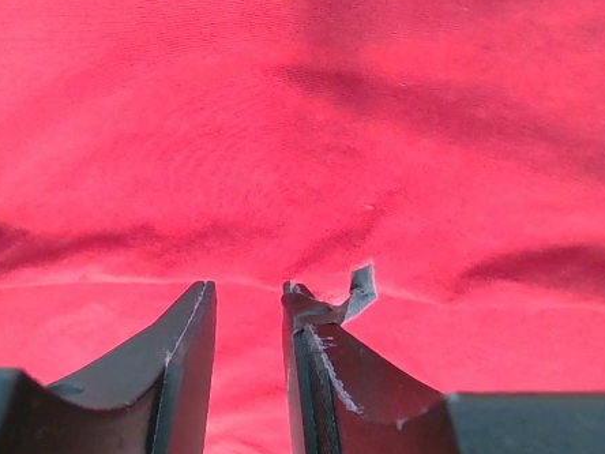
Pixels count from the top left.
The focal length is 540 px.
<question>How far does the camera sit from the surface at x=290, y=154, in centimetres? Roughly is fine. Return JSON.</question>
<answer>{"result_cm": 20}</answer>
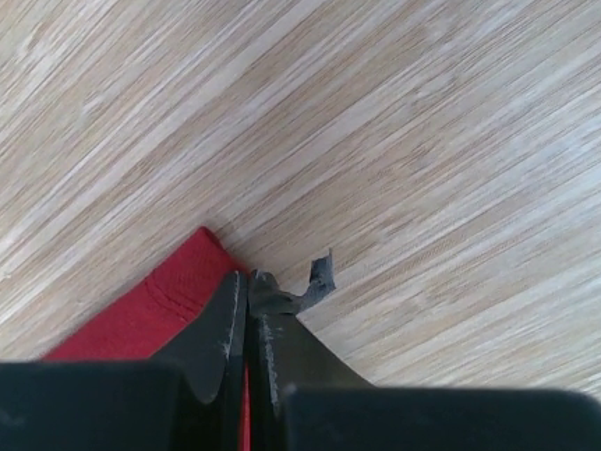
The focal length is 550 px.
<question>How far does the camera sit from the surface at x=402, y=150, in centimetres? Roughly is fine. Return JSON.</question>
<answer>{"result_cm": 13}</answer>
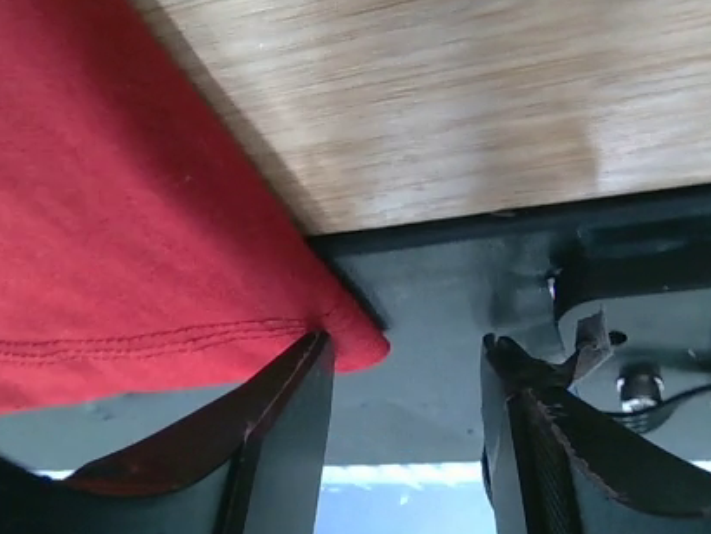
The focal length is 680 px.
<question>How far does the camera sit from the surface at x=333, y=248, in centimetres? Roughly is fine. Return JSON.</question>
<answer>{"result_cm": 13}</answer>
